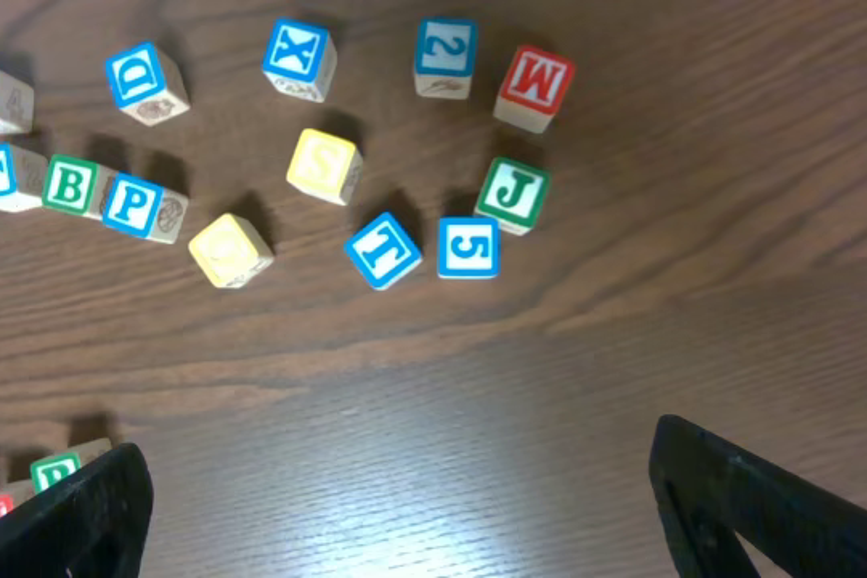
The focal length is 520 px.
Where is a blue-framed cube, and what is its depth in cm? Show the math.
Pixel: (382, 251)
Opposite edges: (365, 228), (401, 277)
Size in pixels = sqrt((401 - 365)**2 + (277 - 228)**2) = 61 px
True size ~ 3.2 cm
Distance from the camera = focal length * true size / size in pixels = 520 * 3.2 / 61 = 27.3 cm
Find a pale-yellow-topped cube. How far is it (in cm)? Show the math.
Pixel: (326, 166)
Opposite edges: (295, 156), (359, 178)
Size in pixels = sqrt((359 - 295)**2 + (178 - 156)**2) = 68 px
True size ~ 3.6 cm
Distance from the camera = focal length * true size / size in pixels = 520 * 3.6 / 68 = 27.5 cm
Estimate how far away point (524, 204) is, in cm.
26.3
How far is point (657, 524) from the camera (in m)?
0.28
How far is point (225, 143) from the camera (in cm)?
31.2
